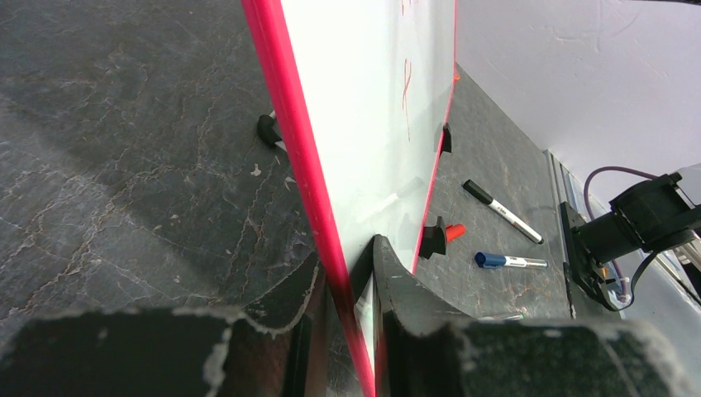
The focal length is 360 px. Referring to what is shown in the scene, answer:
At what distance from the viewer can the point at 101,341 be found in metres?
0.03

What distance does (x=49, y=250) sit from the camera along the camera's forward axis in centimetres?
14.6

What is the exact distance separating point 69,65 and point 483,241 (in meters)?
0.36

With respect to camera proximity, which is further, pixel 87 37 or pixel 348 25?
pixel 87 37

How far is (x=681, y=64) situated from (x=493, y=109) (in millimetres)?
322

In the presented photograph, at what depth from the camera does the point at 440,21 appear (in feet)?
0.92

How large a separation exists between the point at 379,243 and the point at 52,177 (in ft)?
0.50

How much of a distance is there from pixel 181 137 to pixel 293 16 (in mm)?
173

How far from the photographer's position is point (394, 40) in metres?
0.15

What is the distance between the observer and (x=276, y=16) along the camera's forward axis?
6.5 centimetres

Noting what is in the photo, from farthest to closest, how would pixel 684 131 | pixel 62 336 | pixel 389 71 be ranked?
pixel 684 131 > pixel 389 71 > pixel 62 336

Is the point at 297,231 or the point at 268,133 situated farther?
the point at 268,133

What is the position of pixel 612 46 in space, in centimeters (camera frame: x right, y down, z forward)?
(46.8, -28.1, 64.7)

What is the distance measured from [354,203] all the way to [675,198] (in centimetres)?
51.9

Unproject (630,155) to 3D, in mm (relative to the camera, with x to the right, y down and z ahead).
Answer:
(571, -93, 739)

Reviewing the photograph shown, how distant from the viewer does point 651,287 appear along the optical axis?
702mm

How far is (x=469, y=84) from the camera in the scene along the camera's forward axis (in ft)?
2.25

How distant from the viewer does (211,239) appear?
0.19m

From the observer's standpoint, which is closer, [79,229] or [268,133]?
[79,229]

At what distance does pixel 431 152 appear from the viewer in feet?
0.97

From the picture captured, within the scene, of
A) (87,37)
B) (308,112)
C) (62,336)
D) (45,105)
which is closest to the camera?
(62,336)

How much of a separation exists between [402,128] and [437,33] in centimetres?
13.5

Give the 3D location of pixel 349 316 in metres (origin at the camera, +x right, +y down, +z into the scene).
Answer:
(-0.002, 0.039, 0.121)
